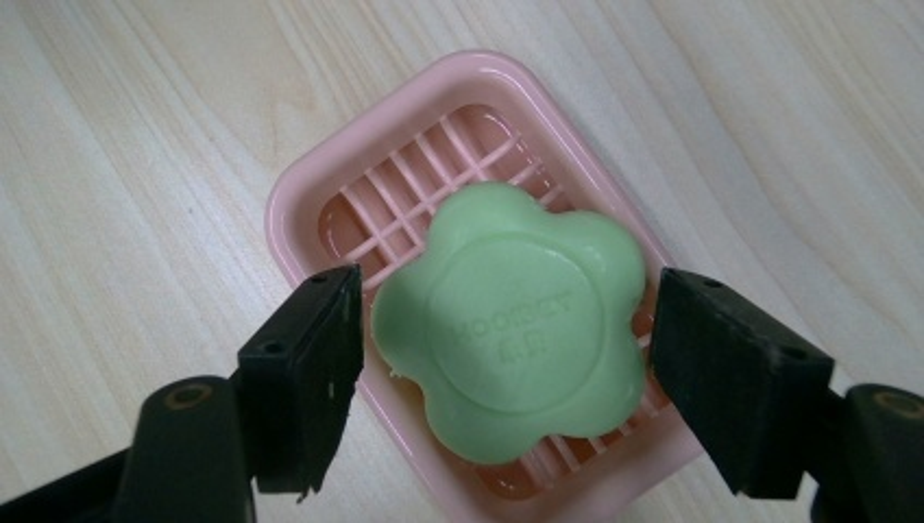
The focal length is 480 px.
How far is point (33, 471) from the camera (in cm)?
16.1
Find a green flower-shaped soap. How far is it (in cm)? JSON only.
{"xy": [508, 319], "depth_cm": 10.2}
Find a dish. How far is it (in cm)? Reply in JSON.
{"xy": [327, 186], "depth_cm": 12.9}
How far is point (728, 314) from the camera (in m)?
0.073
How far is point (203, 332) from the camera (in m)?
0.159
